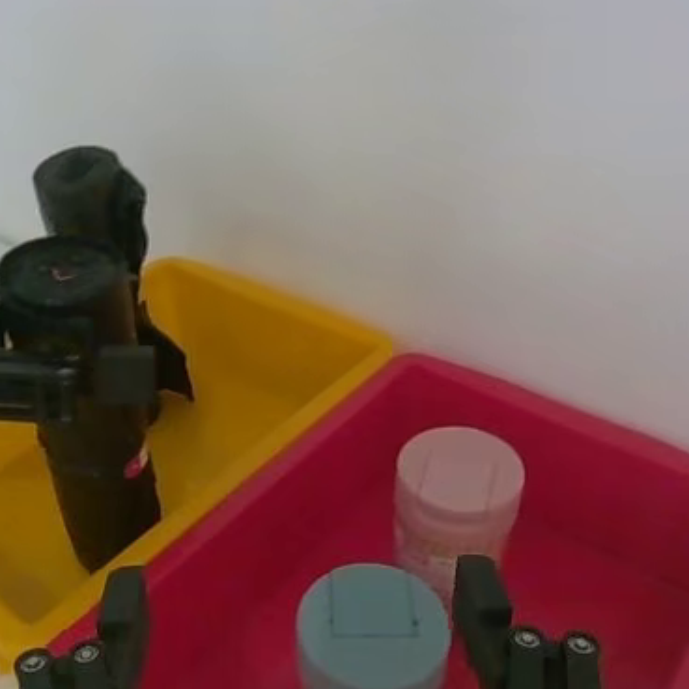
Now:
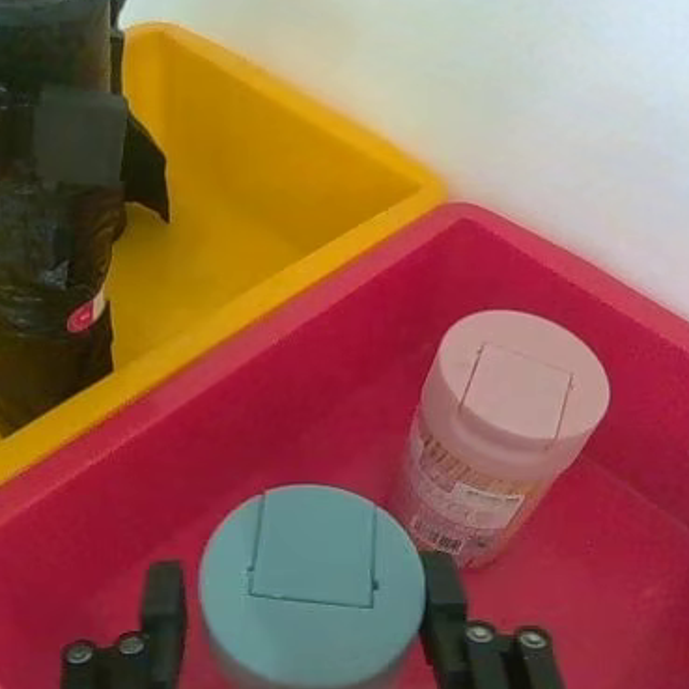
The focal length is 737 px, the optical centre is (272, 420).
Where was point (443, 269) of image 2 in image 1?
[403, 404]
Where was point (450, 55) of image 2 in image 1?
[379, 253]
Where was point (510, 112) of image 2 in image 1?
[429, 286]
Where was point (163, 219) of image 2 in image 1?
[188, 399]
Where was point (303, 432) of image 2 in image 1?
[317, 543]
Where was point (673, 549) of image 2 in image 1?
[621, 590]
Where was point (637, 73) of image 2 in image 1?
[504, 251]
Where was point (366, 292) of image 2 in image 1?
[344, 430]
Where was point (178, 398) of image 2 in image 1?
[218, 524]
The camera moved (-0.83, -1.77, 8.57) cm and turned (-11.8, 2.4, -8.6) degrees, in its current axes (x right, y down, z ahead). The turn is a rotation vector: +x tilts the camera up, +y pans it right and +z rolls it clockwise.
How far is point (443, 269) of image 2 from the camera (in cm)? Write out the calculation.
Same point in image 1: (403, 404)
Lens distortion: small
Corrected for the turn = (403, 404) rotated by (11.8, -2.4, 8.6) degrees = (387, 269)
Parallax in x = 387 − 443 = -56 px
Pixels from centre = 387 − 272 = 115 px
Depth = (focal length × move right − pixels from centre × move ahead) ÷ parallax = (737 × (-0.83) − 115 × 8.57) ÷ (-56) = (-611.71 − 985.55) ÷ (-56) = -1597.26 ÷ (-56) = 28.5 cm
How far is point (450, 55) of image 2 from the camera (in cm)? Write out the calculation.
Same point in image 1: (379, 253)
Lens distortion: small
Corrected for the turn = (379, 253) rotated by (11.8, -2.4, 8.6) degrees = (391, 103)
Parallax in x = 391 − 450 = -59 px
Pixels from centre = 391 − 272 = 119 px
Depth = (focal length × move right − pixels from centre × move ahead) ÷ parallax = (737 × (-0.83) − 119 × 8.57) ÷ (-59) = (-611.71 − 1019.83) ÷ (-59) = -1631.54 ÷ (-59) = 27.7 cm
